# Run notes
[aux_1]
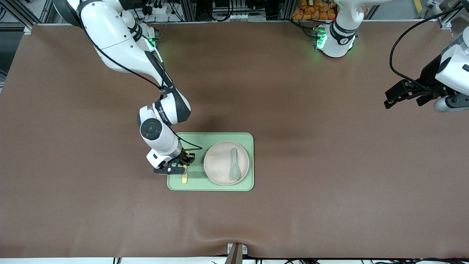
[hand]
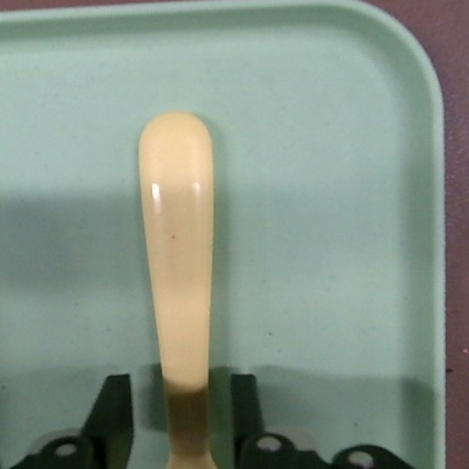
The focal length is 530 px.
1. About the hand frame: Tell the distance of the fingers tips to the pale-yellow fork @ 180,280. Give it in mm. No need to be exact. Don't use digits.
Forty-four millimetres.
